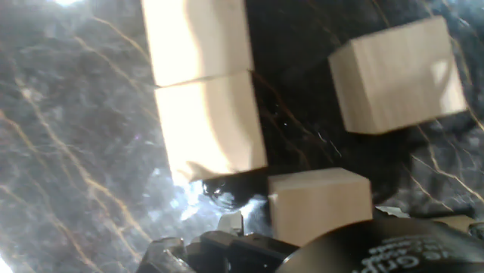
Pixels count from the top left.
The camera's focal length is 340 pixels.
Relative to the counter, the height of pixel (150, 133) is 0mm.
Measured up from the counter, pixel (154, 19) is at 58mm.
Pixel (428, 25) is 58mm above the counter.
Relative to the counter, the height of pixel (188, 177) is 59mm.
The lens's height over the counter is 266mm.
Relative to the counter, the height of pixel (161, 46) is 58mm.
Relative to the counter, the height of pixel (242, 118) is 58mm.
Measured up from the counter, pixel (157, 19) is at 58mm.
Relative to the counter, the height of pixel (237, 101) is 58mm.
